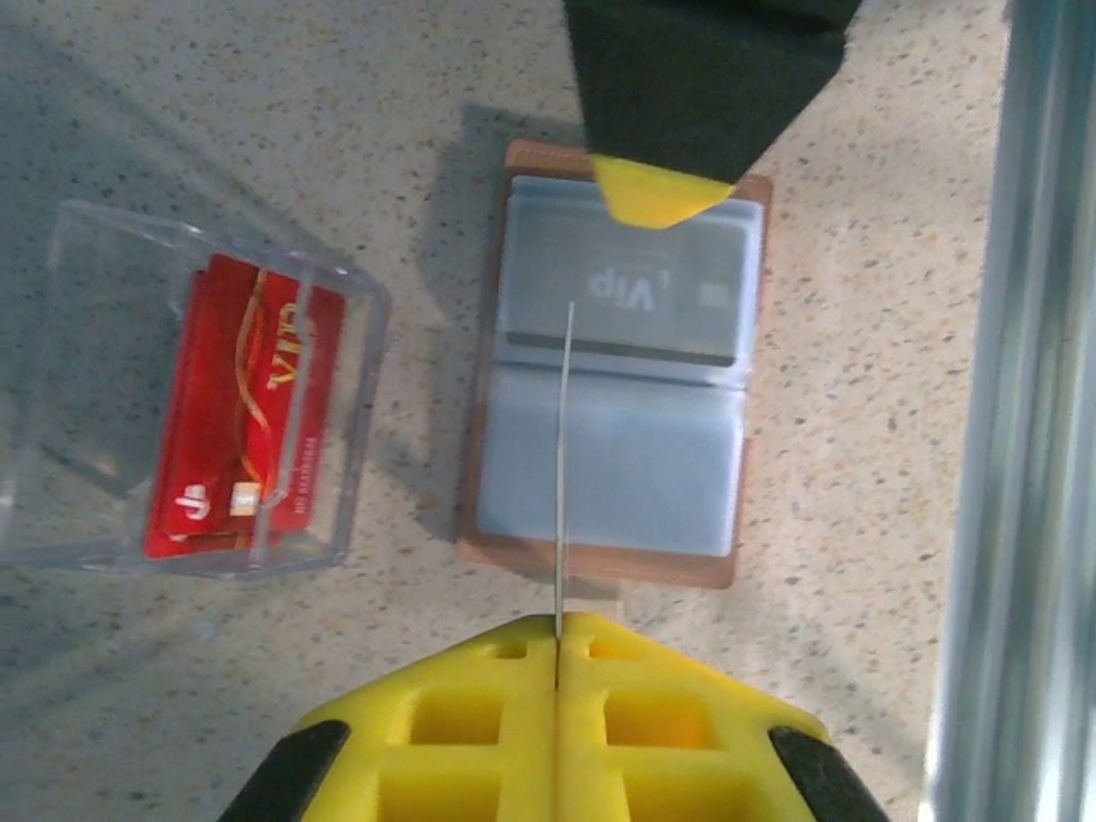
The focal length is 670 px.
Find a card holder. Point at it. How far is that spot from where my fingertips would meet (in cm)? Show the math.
Where the fingertips would meet: at (557, 654), depth ≈ 9.3 cm
Card holder: at (663, 341), depth ≈ 24.7 cm
Forward = object depth − fingertip depth = 24.7 − 9.3 = 15.4 cm
Right of the fingertips ≈ 4.1 cm
Down from the fingertips ≈ -5.9 cm
Distance = √(forward² + right² + down²) = √(15.4² + 4.1² + (-5.9)²) = 17.0 cm
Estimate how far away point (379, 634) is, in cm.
24.8
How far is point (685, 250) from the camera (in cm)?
24.8
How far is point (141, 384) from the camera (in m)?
0.245
